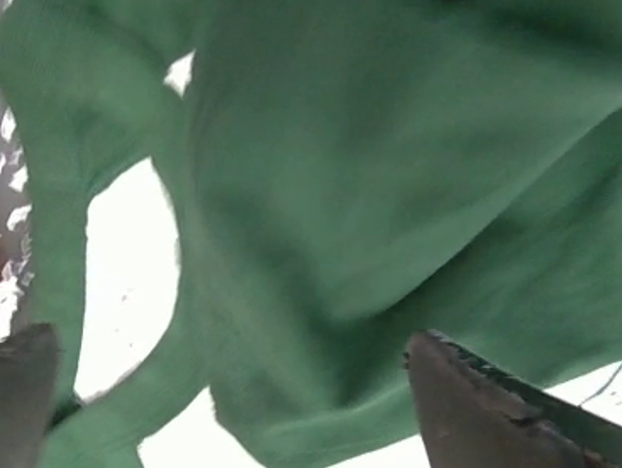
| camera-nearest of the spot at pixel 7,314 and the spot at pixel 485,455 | The spot at pixel 485,455. |
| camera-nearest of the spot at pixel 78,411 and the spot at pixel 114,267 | The spot at pixel 114,267. |
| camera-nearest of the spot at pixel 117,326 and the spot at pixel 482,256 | The spot at pixel 482,256. |
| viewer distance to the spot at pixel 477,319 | 20.7 centimeters. |
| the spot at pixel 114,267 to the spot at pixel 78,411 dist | 8.4 centimeters. |
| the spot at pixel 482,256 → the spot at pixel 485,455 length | 10.7 centimeters. |
